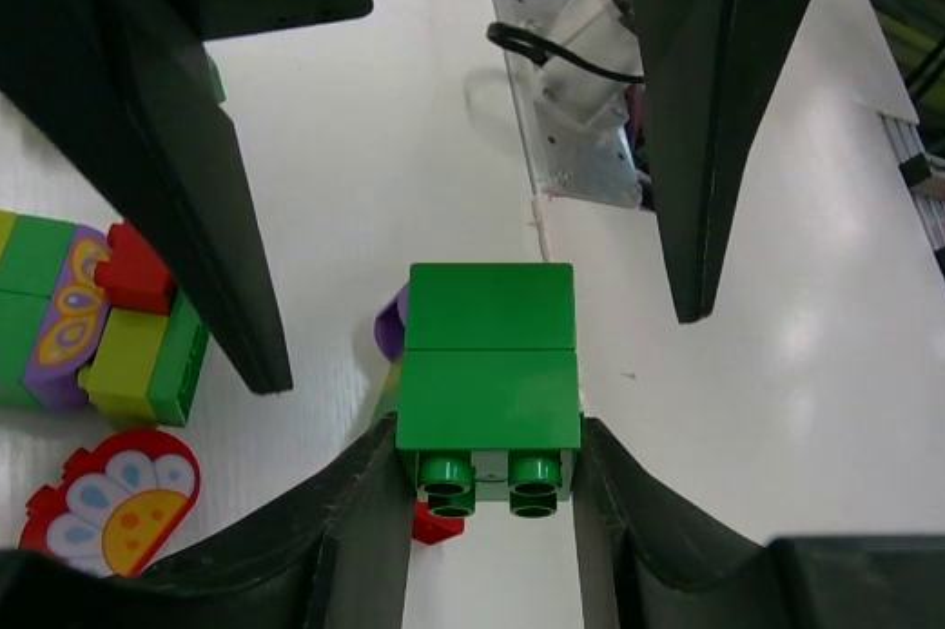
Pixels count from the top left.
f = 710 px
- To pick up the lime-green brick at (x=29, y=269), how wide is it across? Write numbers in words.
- two centimetres
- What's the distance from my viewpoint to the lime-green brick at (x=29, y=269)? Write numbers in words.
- twenty-five centimetres
